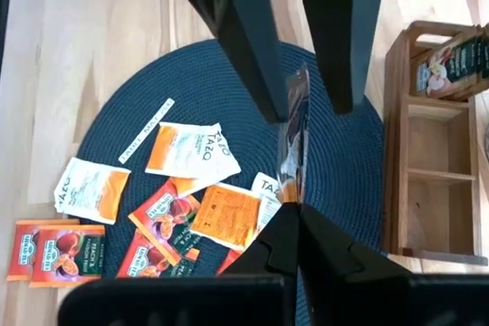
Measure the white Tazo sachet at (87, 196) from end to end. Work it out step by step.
True size ≈ 6.3 cm
Opposite edges: (83, 217), (96, 163)
Size in pixels = sqrt((96 - 83)^2 + (217 - 163)^2) = 56 px
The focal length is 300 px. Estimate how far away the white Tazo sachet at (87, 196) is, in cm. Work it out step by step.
Depth = focal length * true size / size in pixels = 300 * 6.3 / 56 = 33.8 cm
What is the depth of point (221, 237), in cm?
31.7
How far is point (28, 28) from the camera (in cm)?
39.9
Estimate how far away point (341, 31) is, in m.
0.091
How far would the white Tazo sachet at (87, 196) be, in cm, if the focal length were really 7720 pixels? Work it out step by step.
Depth = focal length * true size / size in pixels = 7720 * 6.3 / 56 = 868.5 cm
